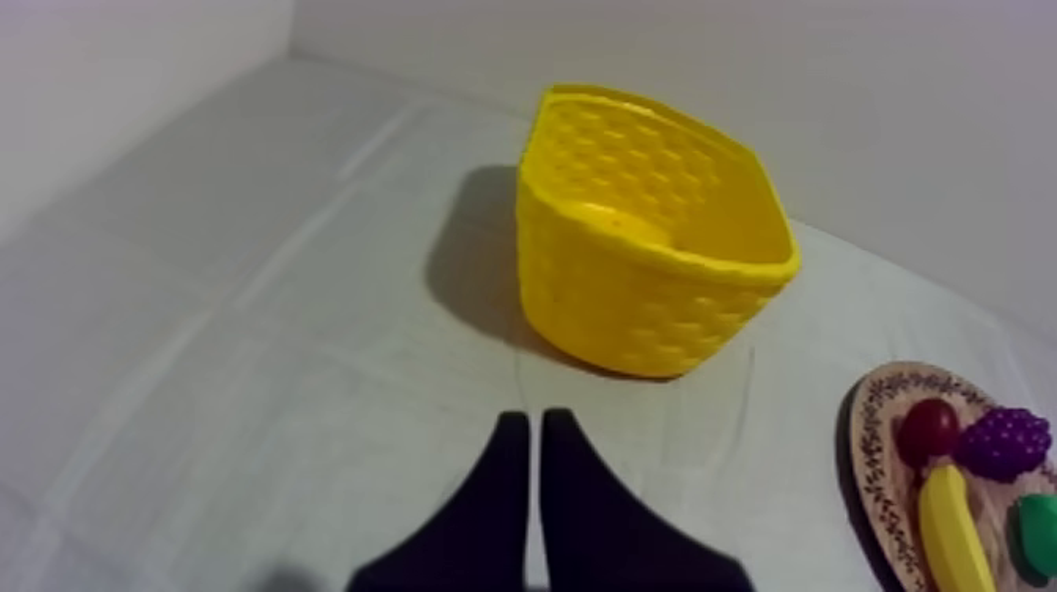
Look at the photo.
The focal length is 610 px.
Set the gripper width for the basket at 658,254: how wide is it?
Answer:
16.9 centimeters or so.
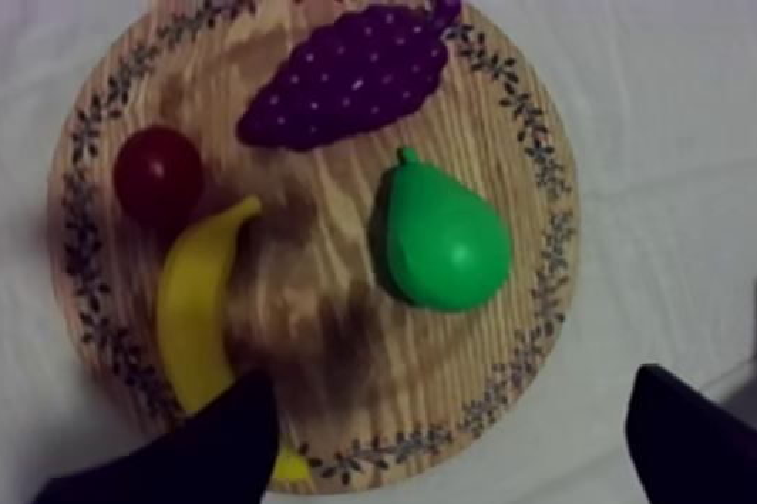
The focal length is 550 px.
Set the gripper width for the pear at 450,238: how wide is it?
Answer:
7.4 centimeters or so.
